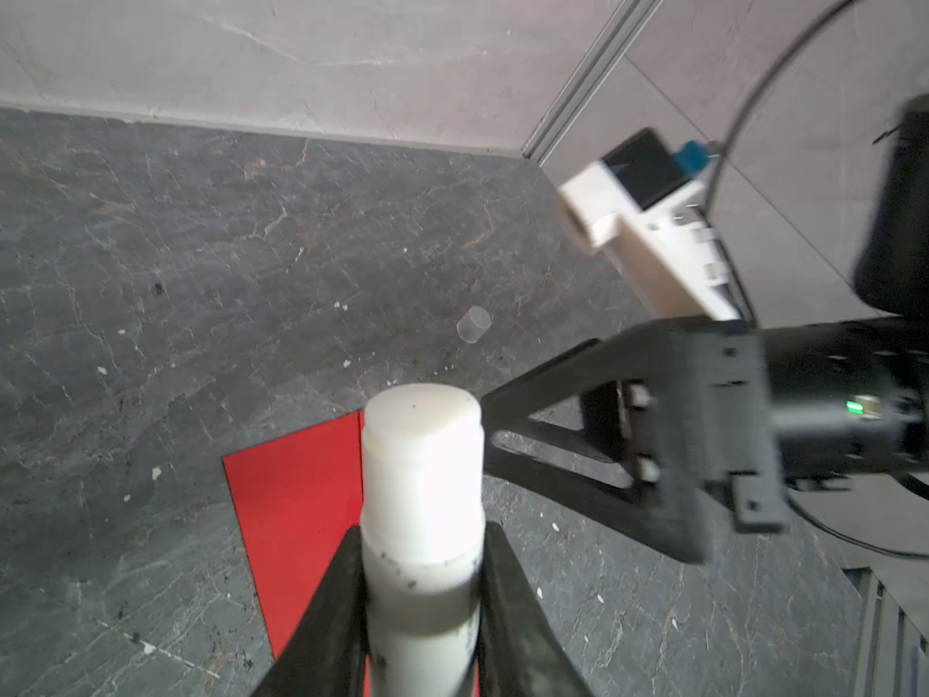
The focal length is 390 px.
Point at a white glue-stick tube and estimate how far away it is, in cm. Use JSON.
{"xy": [420, 477], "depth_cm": 6.5}
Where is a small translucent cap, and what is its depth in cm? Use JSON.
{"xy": [474, 324], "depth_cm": 37.0}
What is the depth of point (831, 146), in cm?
45.3
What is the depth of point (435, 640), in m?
0.071
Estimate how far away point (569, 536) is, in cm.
32.3
